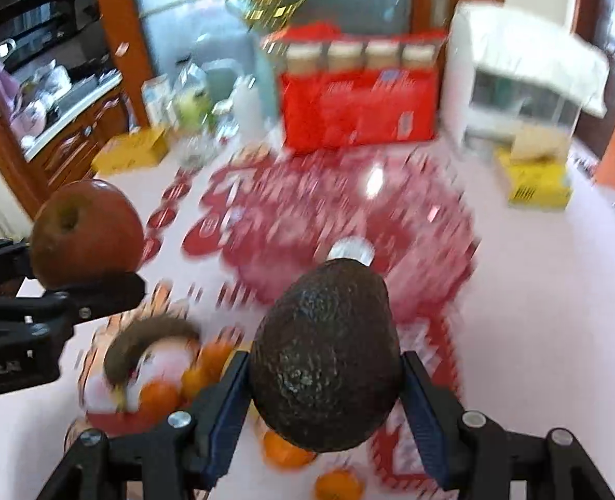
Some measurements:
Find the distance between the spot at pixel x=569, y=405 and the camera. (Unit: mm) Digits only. 226
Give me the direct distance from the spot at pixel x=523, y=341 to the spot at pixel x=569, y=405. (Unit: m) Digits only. 0.099
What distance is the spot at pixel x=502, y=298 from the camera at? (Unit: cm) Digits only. 33.0
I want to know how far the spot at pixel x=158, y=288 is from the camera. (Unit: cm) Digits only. 38.7
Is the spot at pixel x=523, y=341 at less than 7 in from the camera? No
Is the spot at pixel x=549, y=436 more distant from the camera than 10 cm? No
